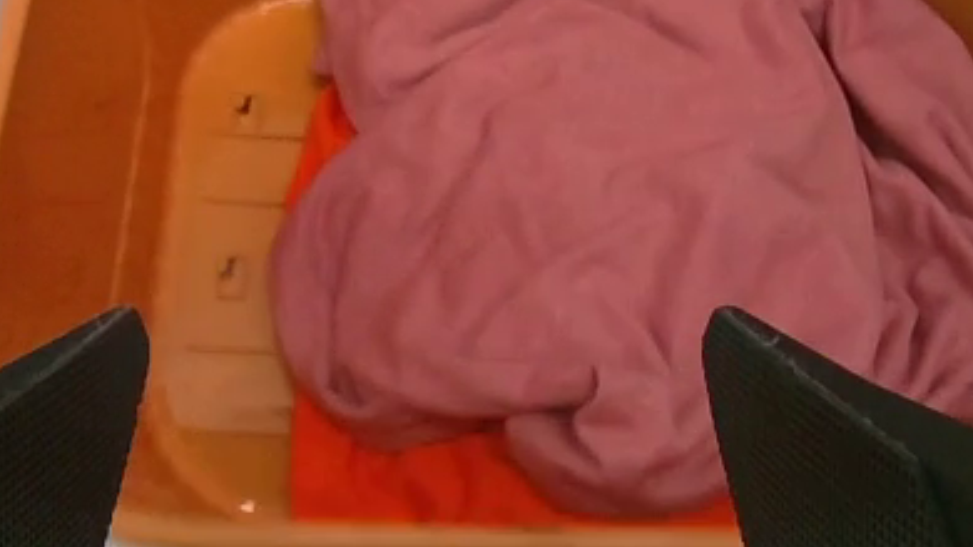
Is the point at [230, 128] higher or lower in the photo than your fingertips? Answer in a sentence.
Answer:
In the photo, the point at [230, 128] appears higher than the fingertips.
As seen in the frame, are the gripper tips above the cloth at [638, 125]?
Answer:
No.
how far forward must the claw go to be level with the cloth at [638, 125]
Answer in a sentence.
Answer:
The approach depth from the fingertips to the cloth at [638, 125] is about 0.177 m.
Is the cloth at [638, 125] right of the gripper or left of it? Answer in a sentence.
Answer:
From the hand's current position, the cloth at [638, 125] is to the right.
